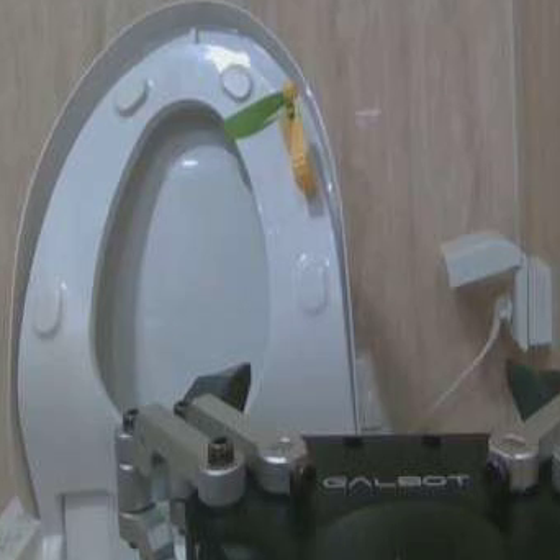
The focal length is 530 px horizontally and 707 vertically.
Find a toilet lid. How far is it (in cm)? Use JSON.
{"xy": [179, 257], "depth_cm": 65.4}
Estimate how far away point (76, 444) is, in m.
0.585
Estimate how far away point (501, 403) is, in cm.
93.8
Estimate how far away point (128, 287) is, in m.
0.635
